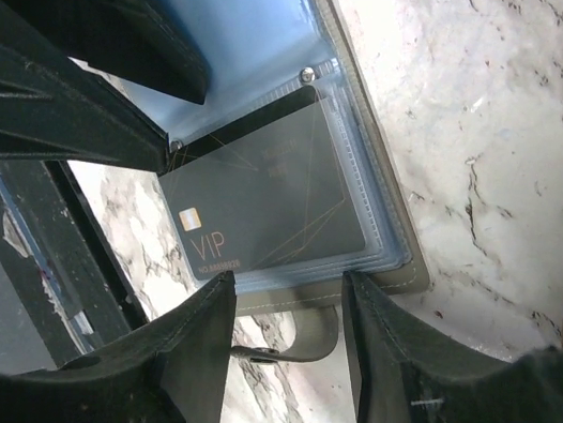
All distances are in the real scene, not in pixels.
> dist the point at (120, 57) to the point at (3, 61)? No need to be exact.
approximately 52 millimetres
> Distance from camera to the point at (3, 61): does it exceed 300 millimetres?
no
> In this picture, how far from the camera is the point at (120, 57)? No need to be exact.
approximately 156 millimetres
> Are the camera and the point at (457, 171) less than 200 millimetres apart?
yes
